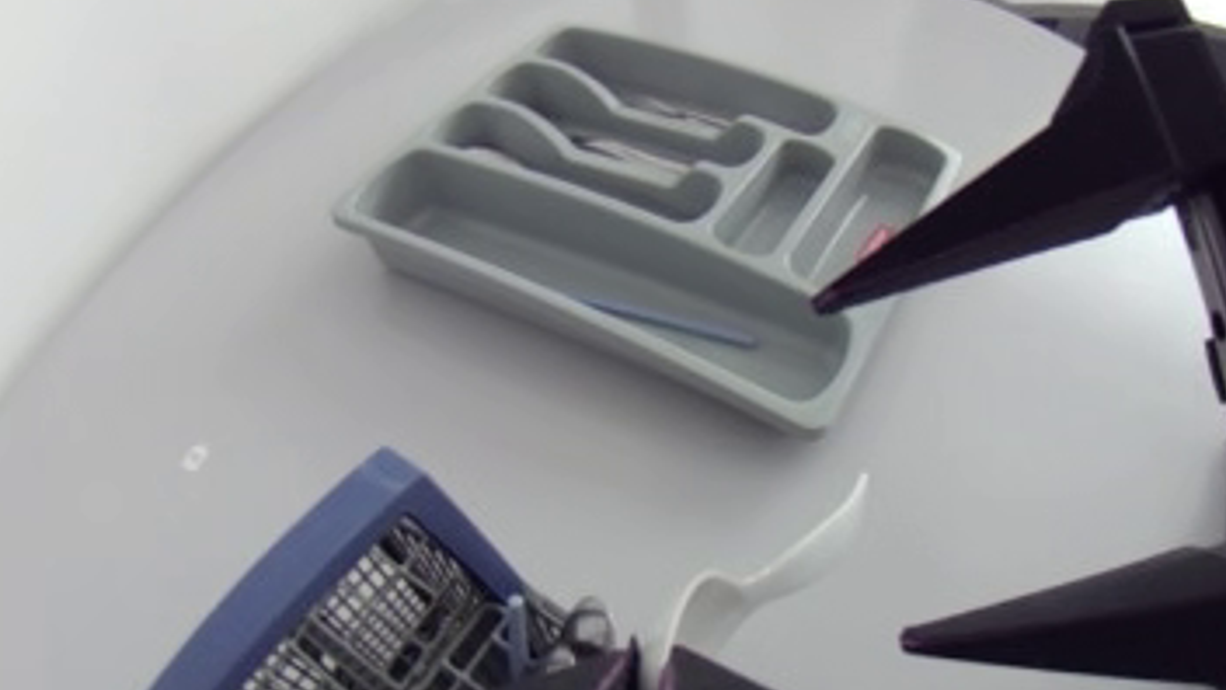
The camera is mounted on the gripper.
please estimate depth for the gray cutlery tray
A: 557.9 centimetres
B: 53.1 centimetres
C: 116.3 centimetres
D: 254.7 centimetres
B: 53.1 centimetres
